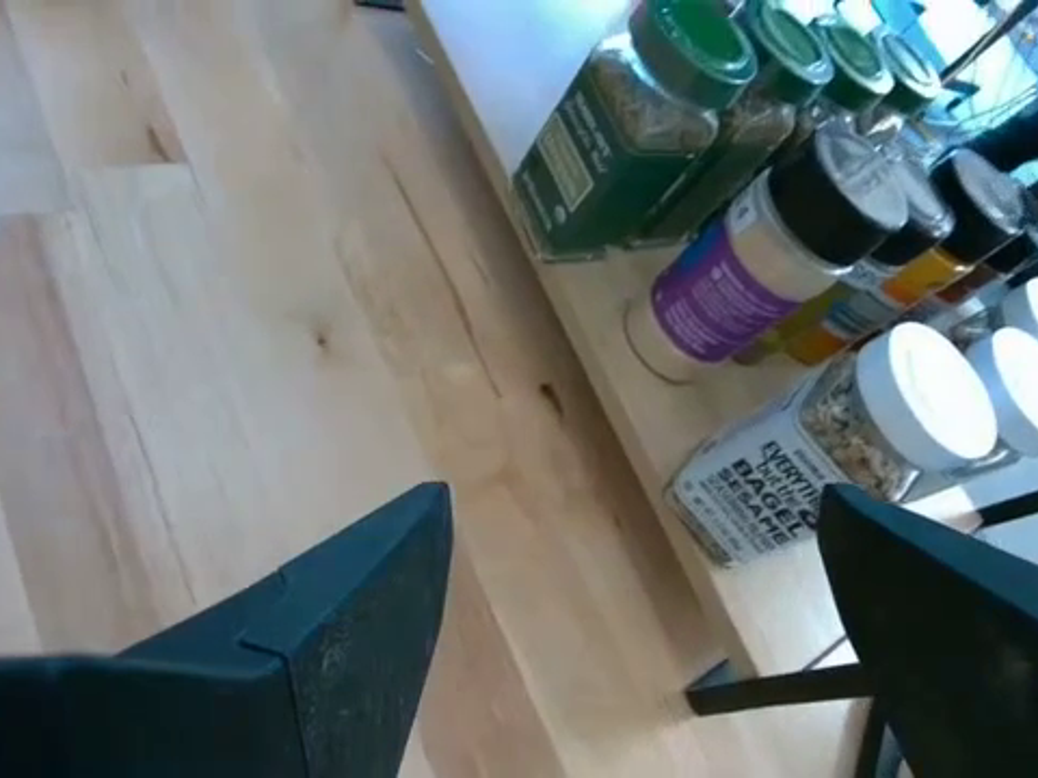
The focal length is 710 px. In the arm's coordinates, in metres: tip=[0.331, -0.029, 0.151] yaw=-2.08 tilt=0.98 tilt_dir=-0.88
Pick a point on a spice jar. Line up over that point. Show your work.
Spice jar: pixel (885, 420)
Going straight down, the gripper lands at: (369, 665)
Error right in the image: about 0.105 m
Error up in the image: about 0.055 m
Image right, in the arm's axes = (cos(yaw), sin(yaw)) = (cos(-2.08), sin(-2.08)) = (-0.487, -0.873)
Image up, in the arm's axes = (-sin(yaw), cos(yaw)) = (0.873, -0.487)
Move = error right * image right + error up * image up = 0.105 * (-0.487, -0.873) + 0.055 * (0.873, -0.487) = (-0.003, -0.118) m
Target = tip + move = (0.331, -0.029) + (-0.003, -0.118) = (0.328, -0.147) m
Length of the move = sqrt((-0.003)^2 + (-0.118)^2) = 0.118 m
Lined up already (within 0.02 m)? 0.118 >= 0.02, so no
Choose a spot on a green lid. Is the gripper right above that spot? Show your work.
Green lid: pixel (693, 44)
Going straight down, the gripper lands at: (369, 665)
Error right in the image: about 0.041 m
Error up in the image: about 0.172 m
Image right, in the arm's axes = (cos(yaw), sin(yaw)) = (cos(-2.08), sin(-2.08)) = (-0.487, -0.873)
Image up, in the arm's axes = (-sin(yaw), cos(yaw)) = (0.873, -0.487)
Move = error right * image right + error up * image up = 0.041 * (-0.487, -0.873) + 0.172 * (0.873, -0.487) = (0.130, -0.120) m
Target = tip + move = (0.331, -0.029) + (0.130, -0.120) = (0.461, -0.149) m
Length of the move = sqrt(0.130^2 + (-0.120)^2) = 0.177 m
Lined up (within 0.02 m)? 0.177 >= 0.02, so no
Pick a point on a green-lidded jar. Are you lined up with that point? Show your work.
Green-lidded jar: pixel (630, 130)
Going straight down, the gripper lands at: (369, 665)
Error right in the image: about 0.036 m
Error up in the image: about 0.161 m
Image right, in the arm's axes = (cos(yaw), sin(yaw)) = (cos(-2.08), sin(-2.08)) = (-0.487, -0.873)
Image up, in the arm's axes = (-sin(yaw), cos(yaw)) = (0.873, -0.487)
Move = error right * image right + error up * image up = 0.036 * (-0.487, -0.873) + 0.161 * (0.873, -0.487) = (0.123, -0.110) m
Target = tip + move = (0.331, -0.029) + (0.123, -0.110) = (0.454, -0.139) m
Length of the move = sqrt(0.123^2 + (-0.110)^2) = 0.165 m
Lined up (within 0.02 m)? 0.165 >= 0.02, so no
